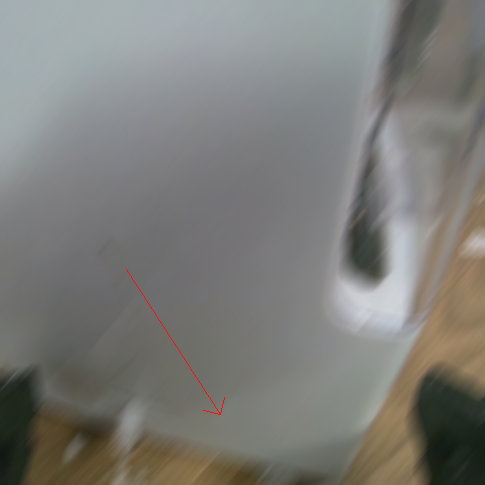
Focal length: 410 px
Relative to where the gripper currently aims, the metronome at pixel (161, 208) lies 1 centimeter to the left and 5 centimeters up.
